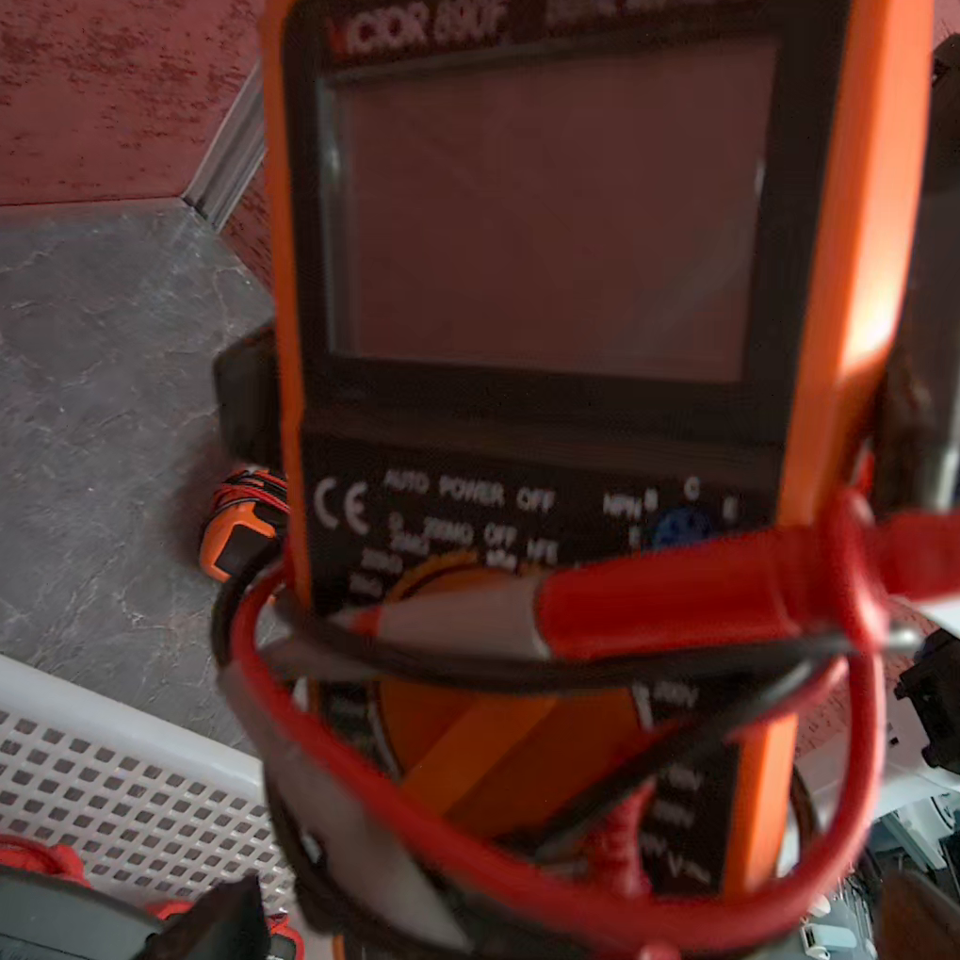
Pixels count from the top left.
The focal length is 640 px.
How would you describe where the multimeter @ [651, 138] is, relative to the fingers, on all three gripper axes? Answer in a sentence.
Move 0.9 cm right, 9.4 cm up and 1.7 cm forward.
